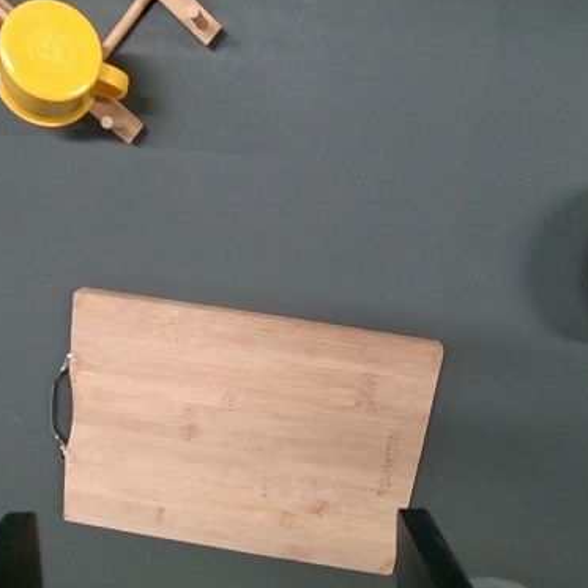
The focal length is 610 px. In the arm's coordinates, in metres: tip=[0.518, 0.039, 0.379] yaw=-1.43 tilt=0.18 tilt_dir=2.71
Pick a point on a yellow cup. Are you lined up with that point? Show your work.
Yellow cup: pixel (49, 59)
Where the gripper would land: (288, 286)
Gap right in the image ≈ -0.151 m
Gap up in the image ≈ 0.176 m
Image right, in the arm's axes = (cos(yaw), sin(yaw)) = (cos(-1.43), sin(-1.43)) = (0.140, -0.990)
Image up, in the arm's axes = (-sin(yaw), cos(yaw)) = (0.990, 0.140)
Move = gap right × image right + gap up × image up = -0.151 × (0.140, -0.990) + 0.176 × (0.990, 0.140) = (0.153, 0.174) m
Goal = tip + move = (0.518, 0.039) + (0.153, 0.174) = (0.671, 0.213) m
Distance to move = √(0.153² + 0.174²) = 0.232 m
Lined up (within 0.02 m)? 0.232 ≥ 0.02, so no
